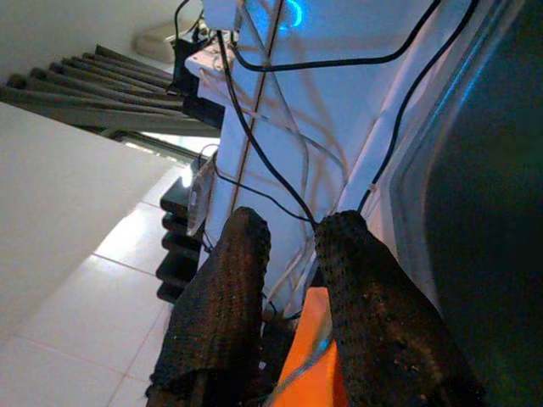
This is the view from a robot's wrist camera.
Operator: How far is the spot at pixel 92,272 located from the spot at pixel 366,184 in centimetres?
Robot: roughly 86.2cm
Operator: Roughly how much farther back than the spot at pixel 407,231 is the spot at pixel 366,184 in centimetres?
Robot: roughly 15.7cm
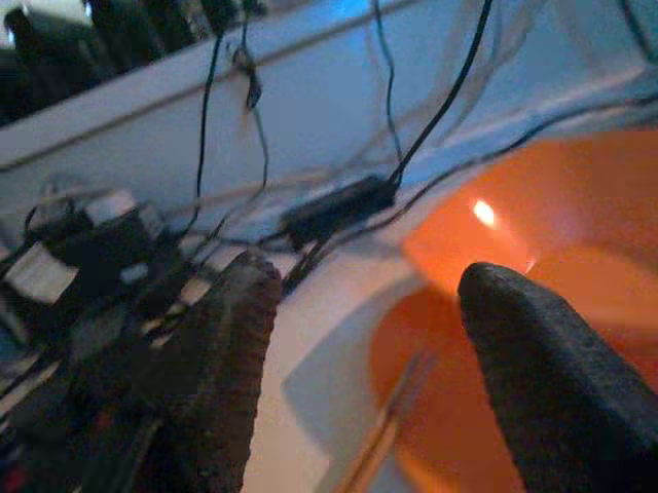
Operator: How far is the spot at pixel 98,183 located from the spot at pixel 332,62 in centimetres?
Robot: roughly 33.1cm
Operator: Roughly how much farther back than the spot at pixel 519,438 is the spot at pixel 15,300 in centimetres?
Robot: roughly 35.1cm
